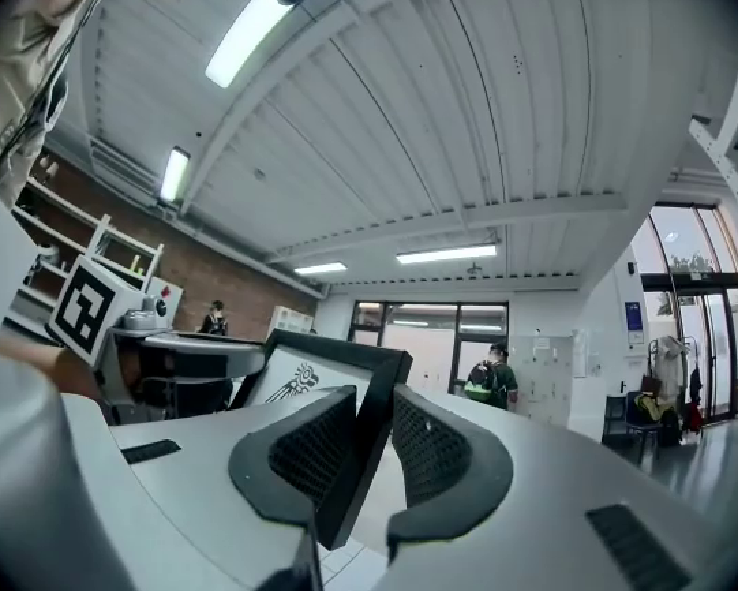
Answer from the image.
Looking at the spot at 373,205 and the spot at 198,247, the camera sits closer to the spot at 373,205.
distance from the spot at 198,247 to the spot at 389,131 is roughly 4.1 m
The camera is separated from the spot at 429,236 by 2.7 m.
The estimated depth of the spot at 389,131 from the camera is 1.4 m.
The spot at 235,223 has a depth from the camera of 3.3 m.
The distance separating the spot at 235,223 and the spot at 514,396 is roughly 5.0 m.
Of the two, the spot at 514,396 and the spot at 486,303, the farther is the spot at 486,303.
